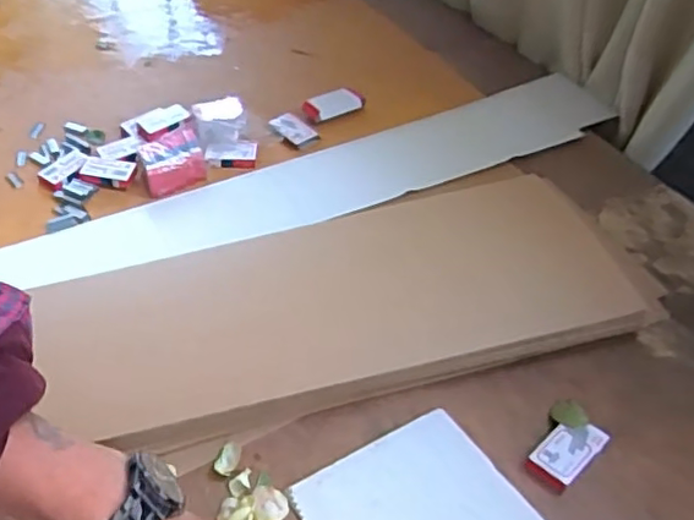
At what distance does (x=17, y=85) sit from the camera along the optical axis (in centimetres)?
103.4

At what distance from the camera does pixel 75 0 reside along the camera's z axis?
125.0 centimetres

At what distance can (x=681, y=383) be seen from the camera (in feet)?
2.437

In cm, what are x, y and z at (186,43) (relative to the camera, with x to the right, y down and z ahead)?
(-26.7, -35.4, 115.5)

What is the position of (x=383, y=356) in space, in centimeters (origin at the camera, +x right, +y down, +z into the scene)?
(3.0, 9.1, 67.4)

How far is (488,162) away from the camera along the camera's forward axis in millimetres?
961

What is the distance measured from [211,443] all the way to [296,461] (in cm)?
8.1

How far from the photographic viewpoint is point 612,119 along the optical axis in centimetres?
104.8

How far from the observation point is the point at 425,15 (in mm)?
1250

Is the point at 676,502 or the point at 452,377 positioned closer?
the point at 676,502

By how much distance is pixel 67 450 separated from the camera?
346mm

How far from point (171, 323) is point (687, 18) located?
662 millimetres

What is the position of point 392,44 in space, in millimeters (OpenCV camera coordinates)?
(59, -331, 1158)

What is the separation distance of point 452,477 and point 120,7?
100.9 cm

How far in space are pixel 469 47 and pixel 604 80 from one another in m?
0.224

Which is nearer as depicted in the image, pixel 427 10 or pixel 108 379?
pixel 108 379

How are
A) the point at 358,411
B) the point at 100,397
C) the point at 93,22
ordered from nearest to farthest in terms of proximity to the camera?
the point at 100,397 < the point at 358,411 < the point at 93,22

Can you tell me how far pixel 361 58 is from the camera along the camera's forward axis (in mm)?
1112

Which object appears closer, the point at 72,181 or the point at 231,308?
the point at 231,308

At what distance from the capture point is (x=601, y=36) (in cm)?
106.4

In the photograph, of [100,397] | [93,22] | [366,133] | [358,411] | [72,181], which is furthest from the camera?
[93,22]

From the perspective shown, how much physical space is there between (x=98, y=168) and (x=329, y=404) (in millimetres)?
453

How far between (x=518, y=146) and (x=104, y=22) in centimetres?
71.4
